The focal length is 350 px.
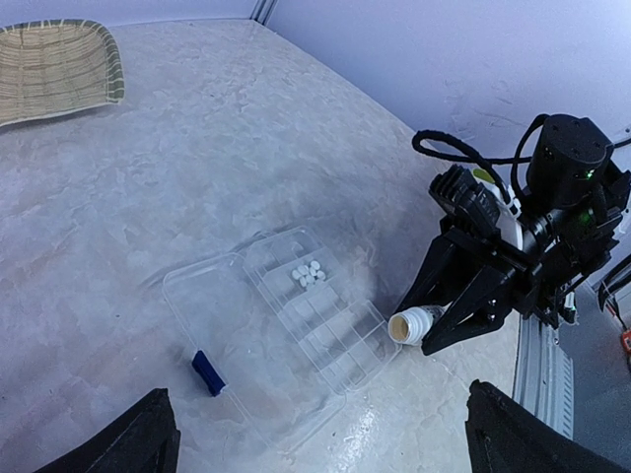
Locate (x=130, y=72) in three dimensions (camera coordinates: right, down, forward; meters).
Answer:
(-0.221, -0.196, 0.342)

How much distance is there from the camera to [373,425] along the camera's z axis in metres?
0.22

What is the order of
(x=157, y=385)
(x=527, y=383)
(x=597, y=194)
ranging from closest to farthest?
(x=157, y=385), (x=597, y=194), (x=527, y=383)

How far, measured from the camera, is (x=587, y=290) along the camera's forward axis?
0.59 meters

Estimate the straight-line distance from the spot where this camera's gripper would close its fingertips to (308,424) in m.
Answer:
0.12

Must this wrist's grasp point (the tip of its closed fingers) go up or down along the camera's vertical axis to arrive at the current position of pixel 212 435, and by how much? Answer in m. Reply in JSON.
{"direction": "down", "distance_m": 0.061}

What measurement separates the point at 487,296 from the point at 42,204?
0.33 metres

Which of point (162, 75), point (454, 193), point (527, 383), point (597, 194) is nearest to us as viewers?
point (454, 193)

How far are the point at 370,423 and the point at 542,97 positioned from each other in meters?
0.64

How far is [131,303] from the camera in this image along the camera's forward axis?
0.20 metres

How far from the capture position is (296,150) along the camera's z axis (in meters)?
0.39

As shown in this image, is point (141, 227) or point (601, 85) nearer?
point (141, 227)

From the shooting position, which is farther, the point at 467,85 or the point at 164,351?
the point at 467,85

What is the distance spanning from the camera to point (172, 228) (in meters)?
0.24

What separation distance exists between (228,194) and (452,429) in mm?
275

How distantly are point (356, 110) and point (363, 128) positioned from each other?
55 millimetres

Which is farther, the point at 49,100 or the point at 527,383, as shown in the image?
the point at 527,383

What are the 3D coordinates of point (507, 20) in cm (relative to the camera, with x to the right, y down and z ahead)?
(35.6, -40.5, 49.4)

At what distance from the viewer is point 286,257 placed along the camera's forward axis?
0.28 meters

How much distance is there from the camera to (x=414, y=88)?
0.65m

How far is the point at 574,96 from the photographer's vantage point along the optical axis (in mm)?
497

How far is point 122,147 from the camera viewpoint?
0.883 feet

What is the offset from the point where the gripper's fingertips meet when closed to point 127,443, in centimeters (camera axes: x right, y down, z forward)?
(-4.7, -0.1, -2.9)

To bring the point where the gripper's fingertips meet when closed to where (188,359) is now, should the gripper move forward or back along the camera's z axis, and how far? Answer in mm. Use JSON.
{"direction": "forward", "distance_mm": 97}

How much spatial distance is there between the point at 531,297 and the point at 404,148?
14.12 inches

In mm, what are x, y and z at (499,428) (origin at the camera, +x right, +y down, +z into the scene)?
(48, 50, 73)

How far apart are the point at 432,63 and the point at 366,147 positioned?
304 mm
